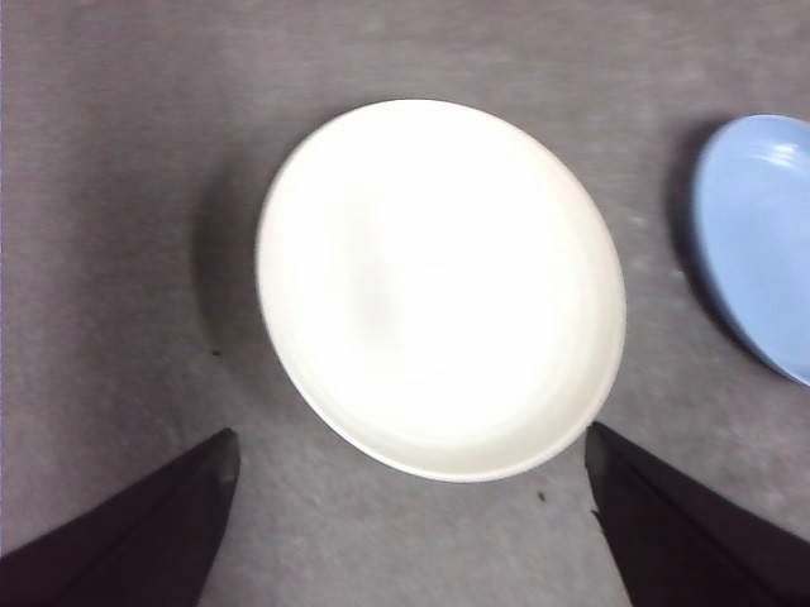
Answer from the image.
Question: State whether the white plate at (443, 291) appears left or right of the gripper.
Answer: Right

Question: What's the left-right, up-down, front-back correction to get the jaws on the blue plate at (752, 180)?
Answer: 9.6 inches to the right, 0.3 inches up, 12.6 inches forward

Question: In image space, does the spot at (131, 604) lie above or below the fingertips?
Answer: Below

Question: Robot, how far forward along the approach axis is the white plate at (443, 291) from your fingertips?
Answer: 7.8 inches

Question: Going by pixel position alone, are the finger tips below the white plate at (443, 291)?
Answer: Yes

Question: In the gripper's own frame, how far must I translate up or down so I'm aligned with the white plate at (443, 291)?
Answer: 1.4 inches down

